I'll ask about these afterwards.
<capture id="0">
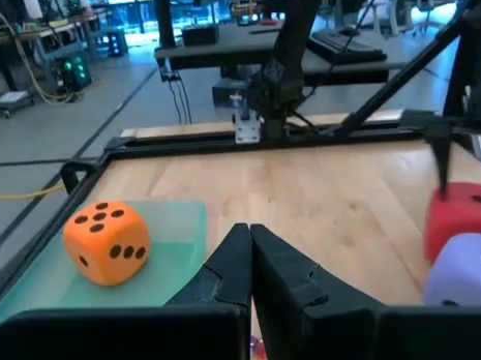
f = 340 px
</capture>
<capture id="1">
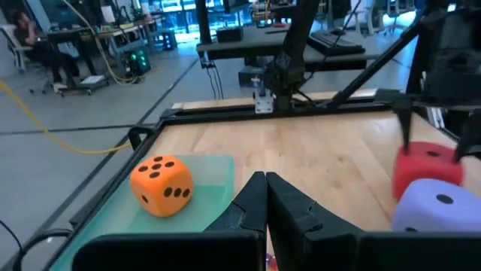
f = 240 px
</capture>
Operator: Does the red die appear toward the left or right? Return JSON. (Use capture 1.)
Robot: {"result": "right"}
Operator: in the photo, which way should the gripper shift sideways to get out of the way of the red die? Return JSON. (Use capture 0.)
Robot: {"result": "left"}
